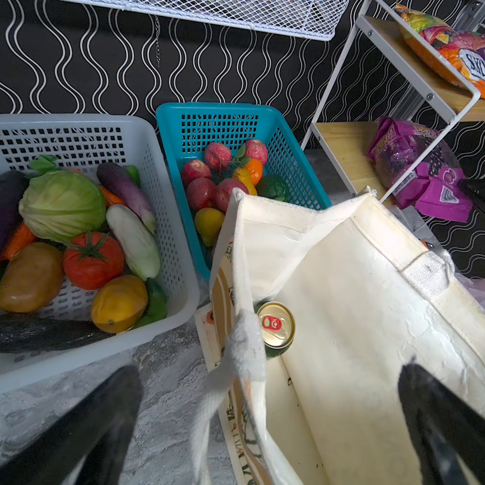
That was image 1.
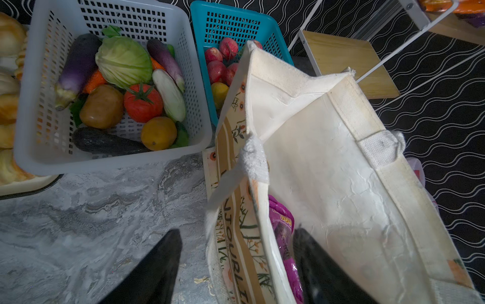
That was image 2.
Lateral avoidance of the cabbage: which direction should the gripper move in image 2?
right
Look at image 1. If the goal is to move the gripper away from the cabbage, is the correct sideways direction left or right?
right
